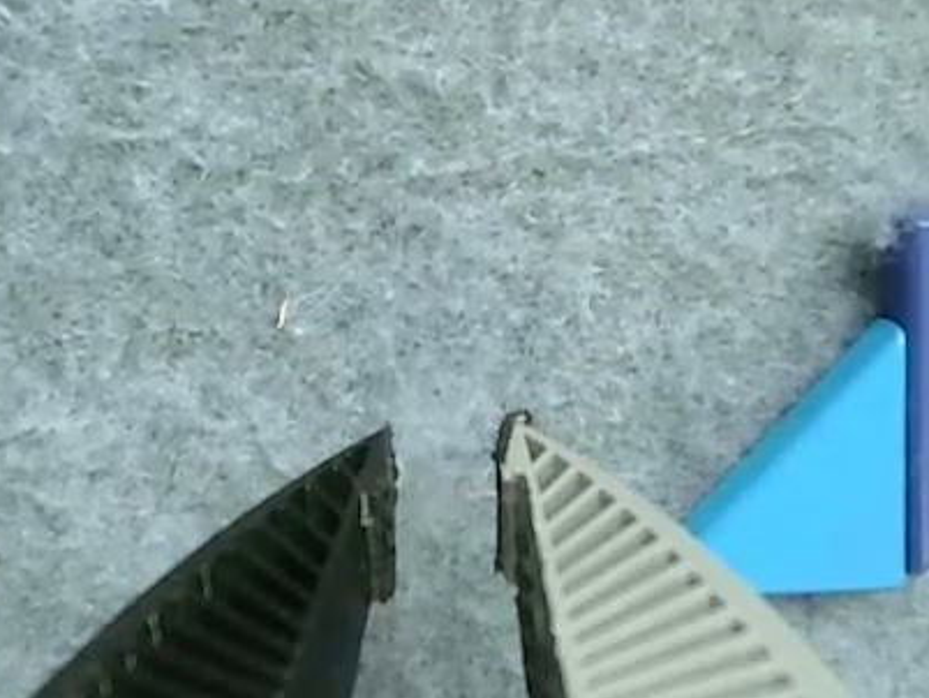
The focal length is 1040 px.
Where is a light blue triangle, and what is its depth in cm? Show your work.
Position in the image: (807, 518)
Opposite edges: (781, 417), (904, 536)
Apparent size = √((904 - 781)² + (536 - 417)²) = 171 px
True size ≈ 2.1 cm
Depth = focal length × true size / apparent size = 1040 × 2.1 / 171 = 12.8 cm
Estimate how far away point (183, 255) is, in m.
0.137
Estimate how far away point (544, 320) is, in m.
0.137
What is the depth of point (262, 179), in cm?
13.5
